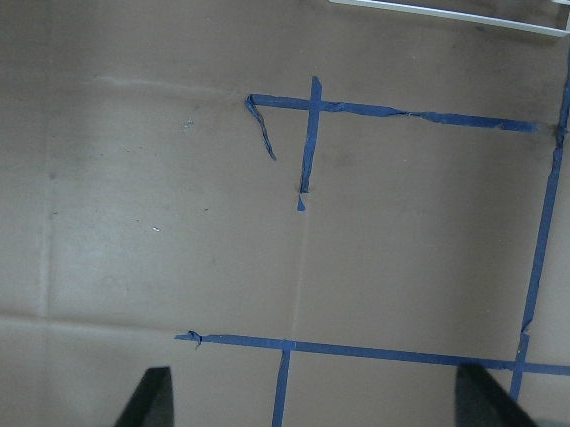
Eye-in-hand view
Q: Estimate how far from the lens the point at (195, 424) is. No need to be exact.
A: 486 mm.
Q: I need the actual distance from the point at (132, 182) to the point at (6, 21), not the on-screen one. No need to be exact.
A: 188 mm.
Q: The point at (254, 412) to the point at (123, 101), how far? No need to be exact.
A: 339 mm.
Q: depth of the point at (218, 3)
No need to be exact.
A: 427 mm.
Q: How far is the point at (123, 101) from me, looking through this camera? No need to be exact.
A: 438 mm.
